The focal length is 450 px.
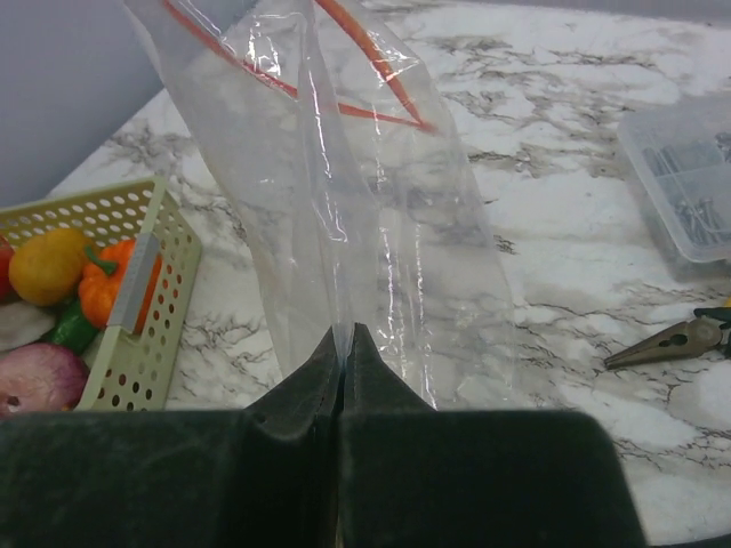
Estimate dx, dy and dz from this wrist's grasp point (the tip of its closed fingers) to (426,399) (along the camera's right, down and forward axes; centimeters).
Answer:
(4.6, 6.4, 15.6)

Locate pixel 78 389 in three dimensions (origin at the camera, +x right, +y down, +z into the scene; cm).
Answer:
(-21.8, 8.5, 33.2)

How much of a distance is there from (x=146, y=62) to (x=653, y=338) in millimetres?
723

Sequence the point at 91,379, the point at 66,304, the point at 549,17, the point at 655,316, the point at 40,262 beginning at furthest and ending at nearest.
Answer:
the point at 549,17, the point at 66,304, the point at 40,262, the point at 655,316, the point at 91,379

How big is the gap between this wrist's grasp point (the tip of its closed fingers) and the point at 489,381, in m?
0.184

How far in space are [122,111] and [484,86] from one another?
0.515m

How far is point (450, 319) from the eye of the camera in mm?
334

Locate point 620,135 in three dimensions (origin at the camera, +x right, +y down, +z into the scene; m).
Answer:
(0.195, -0.109, 0.343)

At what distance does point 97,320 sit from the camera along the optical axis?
14.25 inches

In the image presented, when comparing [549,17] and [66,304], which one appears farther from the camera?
[549,17]

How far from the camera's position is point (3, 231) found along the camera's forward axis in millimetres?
426

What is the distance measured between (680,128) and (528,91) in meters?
0.156

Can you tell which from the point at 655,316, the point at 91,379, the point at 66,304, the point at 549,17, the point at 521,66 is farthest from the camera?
the point at 549,17

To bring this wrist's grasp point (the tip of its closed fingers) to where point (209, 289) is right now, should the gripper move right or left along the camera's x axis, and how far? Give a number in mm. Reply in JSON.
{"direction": "left", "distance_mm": 139}

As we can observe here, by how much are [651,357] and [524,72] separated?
0.323 meters

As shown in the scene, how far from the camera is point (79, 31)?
22.63 inches

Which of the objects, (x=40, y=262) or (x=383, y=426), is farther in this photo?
(x=40, y=262)

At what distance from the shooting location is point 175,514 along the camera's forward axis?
0.096 ft

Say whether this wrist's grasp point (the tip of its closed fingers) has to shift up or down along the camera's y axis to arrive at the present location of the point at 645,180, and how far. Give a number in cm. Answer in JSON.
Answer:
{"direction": "up", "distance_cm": 8.7}

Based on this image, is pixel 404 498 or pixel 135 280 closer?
pixel 404 498

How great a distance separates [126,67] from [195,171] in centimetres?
26.5

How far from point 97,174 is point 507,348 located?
0.530m

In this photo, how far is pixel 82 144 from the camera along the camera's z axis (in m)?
0.619

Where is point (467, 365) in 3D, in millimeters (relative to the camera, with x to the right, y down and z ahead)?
(69, 62, 311)

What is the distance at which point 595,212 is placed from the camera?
13.88 inches

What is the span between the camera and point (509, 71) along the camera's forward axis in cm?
47.0

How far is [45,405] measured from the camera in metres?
0.318
